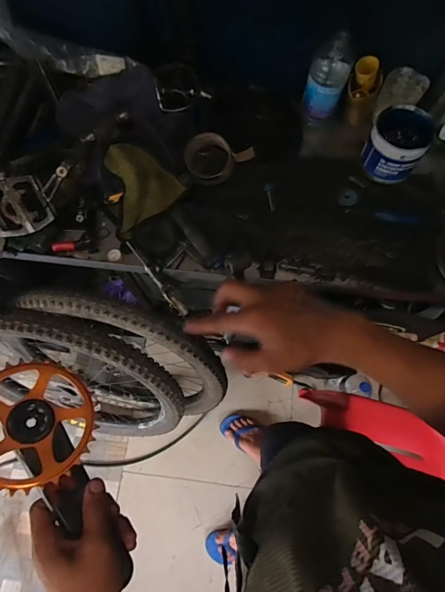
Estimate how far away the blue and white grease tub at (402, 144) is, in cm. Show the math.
Opposite edges: (416, 106), (378, 183)
True size: about 15.9 cm
Size in the image = sqrt((416 - 378)^2 + (183 - 106)^2) = 86 px
Focal length: about 360 px
Distance = focal length * true size / size in the image = 360 * 15.9 / 86 = 66.6 cm
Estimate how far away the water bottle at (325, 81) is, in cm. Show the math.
Opposite edges: (345, 30), (310, 121)
True size: about 17.9 cm
Size in the image = sqrt((345 - 310)^2 + (121 - 30)^2) = 97 px
Distance = focal length * true size / size in the image = 360 * 17.9 / 97 = 66.4 cm
